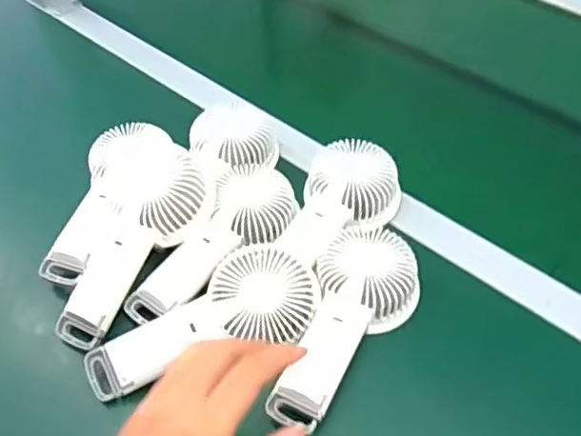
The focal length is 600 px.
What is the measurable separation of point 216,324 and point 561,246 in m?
0.431

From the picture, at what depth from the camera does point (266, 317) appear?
0.443m

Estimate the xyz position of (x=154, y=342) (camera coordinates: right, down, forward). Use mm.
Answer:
(-102, 94, 448)

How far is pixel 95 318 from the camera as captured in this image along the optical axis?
46.9 cm

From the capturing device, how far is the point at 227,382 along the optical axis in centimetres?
32.5

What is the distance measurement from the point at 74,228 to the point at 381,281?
0.882 feet

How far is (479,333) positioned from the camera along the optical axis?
49.3 cm

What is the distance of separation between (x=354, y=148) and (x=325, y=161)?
2.9 cm

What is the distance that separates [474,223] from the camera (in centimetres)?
75.6

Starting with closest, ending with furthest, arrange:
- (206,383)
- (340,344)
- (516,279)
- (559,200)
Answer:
1. (206,383)
2. (340,344)
3. (516,279)
4. (559,200)

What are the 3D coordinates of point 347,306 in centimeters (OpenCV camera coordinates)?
(4.4, 6.8, 46.1)

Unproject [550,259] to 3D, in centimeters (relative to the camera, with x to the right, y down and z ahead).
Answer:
(29.9, 4.8, 68.2)

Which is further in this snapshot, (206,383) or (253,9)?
(253,9)

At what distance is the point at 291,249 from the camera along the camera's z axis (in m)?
0.511

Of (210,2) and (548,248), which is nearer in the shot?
(548,248)

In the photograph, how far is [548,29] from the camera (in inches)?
27.47

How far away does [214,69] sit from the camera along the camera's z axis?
121.4cm

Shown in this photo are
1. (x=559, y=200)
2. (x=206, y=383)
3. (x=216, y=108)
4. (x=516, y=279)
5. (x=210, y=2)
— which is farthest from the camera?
(x=210, y=2)

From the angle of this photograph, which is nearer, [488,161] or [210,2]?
[488,161]

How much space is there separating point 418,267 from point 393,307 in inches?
1.74

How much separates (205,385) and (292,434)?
0.203 feet

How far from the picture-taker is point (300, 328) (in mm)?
453

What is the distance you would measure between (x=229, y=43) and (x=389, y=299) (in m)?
0.849
